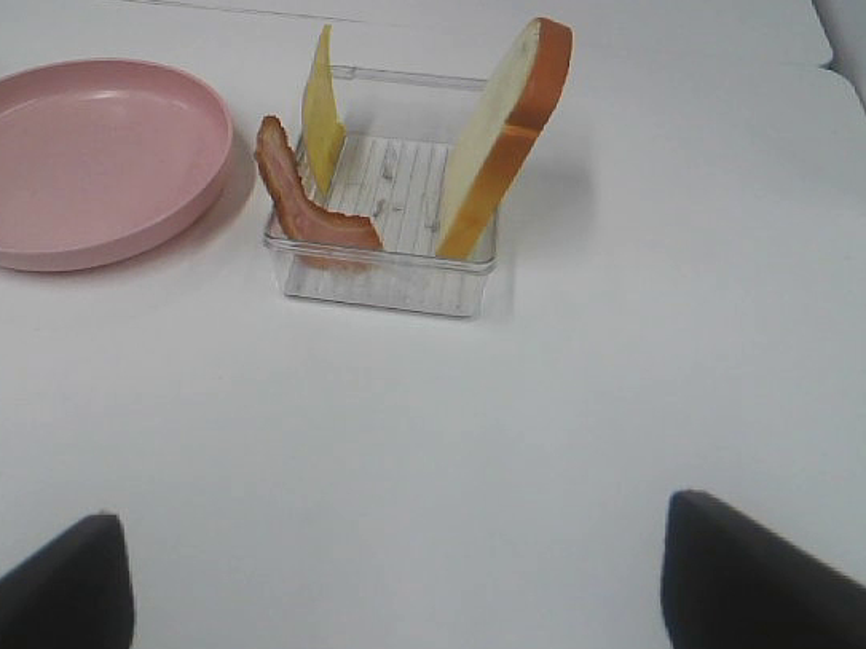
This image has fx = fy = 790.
In which lateral direction, left or right, does the bacon sit relative to the gripper? Answer in JSON.
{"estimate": "left"}
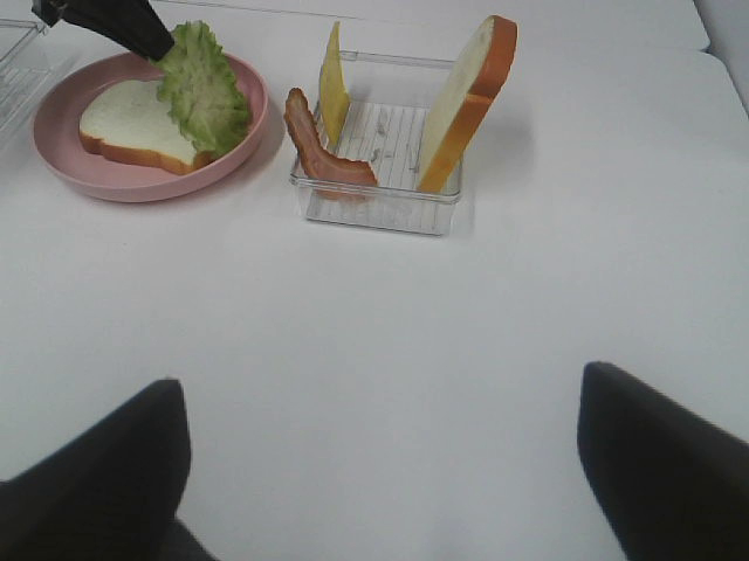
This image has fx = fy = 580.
In which lateral direction, left or right, does the bacon sit relative to the gripper? Answer in JSON.
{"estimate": "left"}
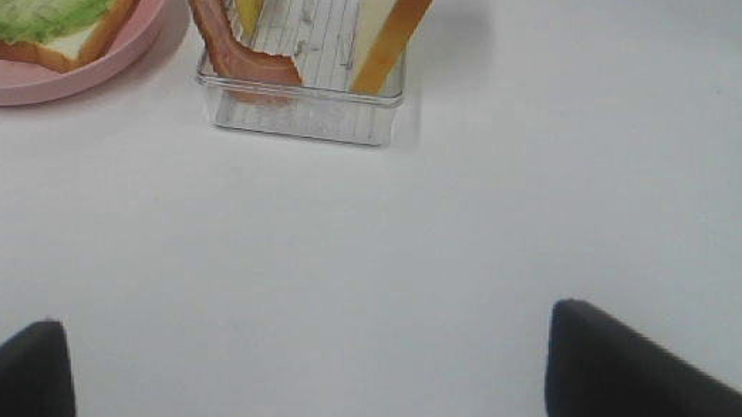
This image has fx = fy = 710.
In which lateral direction, left or right, does the bacon sit relative to the gripper? Answer in JSON.
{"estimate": "left"}
